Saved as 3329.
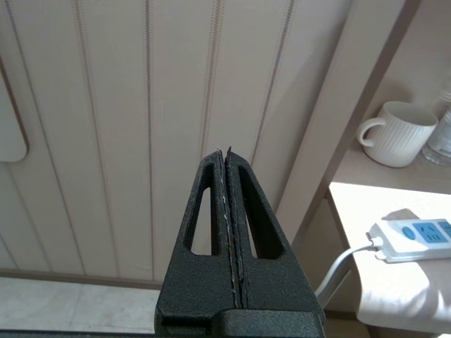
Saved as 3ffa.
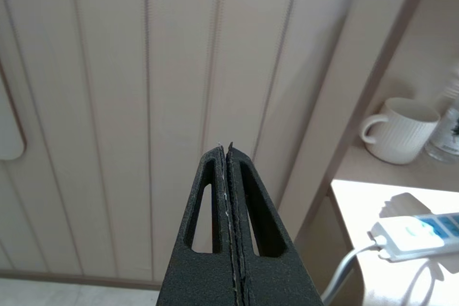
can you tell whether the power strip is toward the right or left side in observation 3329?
Right.
